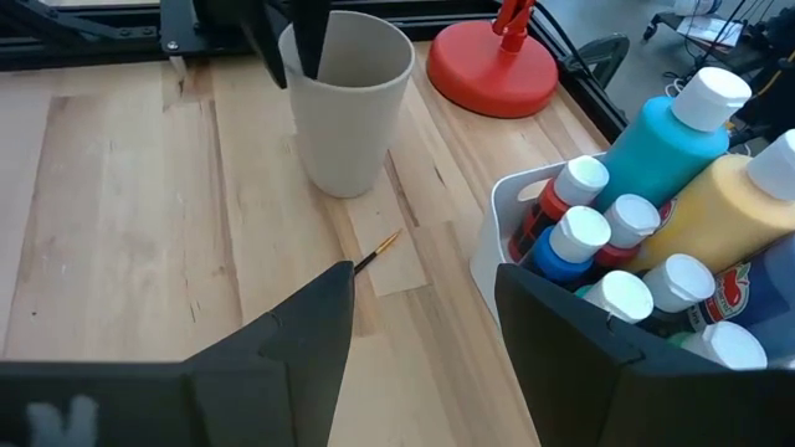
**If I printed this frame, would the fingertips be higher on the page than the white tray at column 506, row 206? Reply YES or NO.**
NO.

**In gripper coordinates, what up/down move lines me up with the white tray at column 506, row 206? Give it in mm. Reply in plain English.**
The TCP, moving up or down in the tool frame to center on the white tray at column 506, row 206, needs to go 32 millimeters down.

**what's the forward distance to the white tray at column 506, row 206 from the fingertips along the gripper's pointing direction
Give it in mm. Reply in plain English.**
Only counting the approach direction, the white tray at column 506, row 206 is forward of the fingertip plane by 177 millimeters.

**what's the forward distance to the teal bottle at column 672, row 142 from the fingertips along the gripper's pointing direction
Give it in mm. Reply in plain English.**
Only counting the approach direction, the teal bottle at column 672, row 142 is forward of the fingertip plane by 125 millimeters.

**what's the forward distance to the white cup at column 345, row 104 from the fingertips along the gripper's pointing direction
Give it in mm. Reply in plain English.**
Only counting the approach direction, the white cup at column 345, row 104 is forward of the fingertip plane by 160 millimeters.

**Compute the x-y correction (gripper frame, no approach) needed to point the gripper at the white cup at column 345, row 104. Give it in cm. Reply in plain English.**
To line the gripper up with the white cup at column 345, row 104 in its own frame, it should move 4.0 centimeters left and 3.9 centimeters up.

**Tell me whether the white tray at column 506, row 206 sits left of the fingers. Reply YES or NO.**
NO

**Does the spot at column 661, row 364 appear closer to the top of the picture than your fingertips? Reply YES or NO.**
NO.

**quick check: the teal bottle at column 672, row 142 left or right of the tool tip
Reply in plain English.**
With the gripper as reference, the teal bottle at column 672, row 142 sits to the right.

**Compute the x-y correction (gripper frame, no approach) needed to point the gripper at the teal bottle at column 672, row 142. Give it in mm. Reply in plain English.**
The alignment correction needed for the teal bottle at column 672, row 142 in the gripper's own frame is 142 millimeters right and 22 millimeters up.

